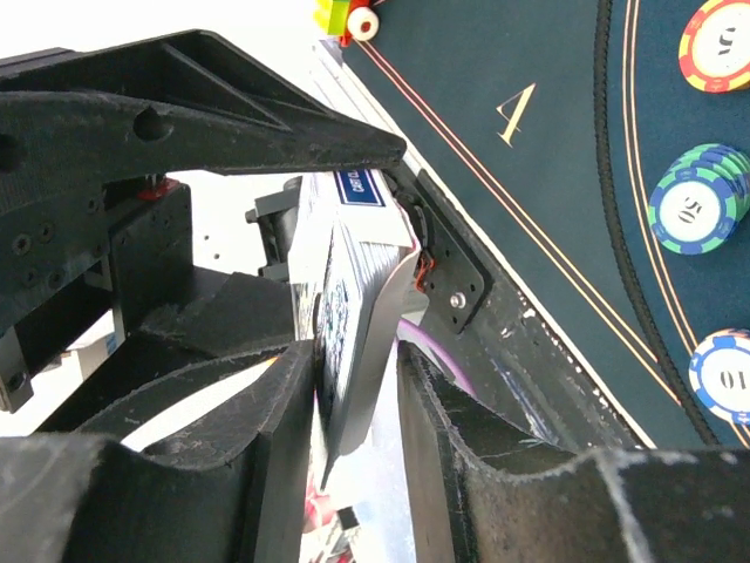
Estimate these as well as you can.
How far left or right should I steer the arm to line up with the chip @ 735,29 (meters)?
right 0.156m

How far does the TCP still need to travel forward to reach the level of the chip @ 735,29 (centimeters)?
13.5cm

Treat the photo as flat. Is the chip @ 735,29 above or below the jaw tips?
above

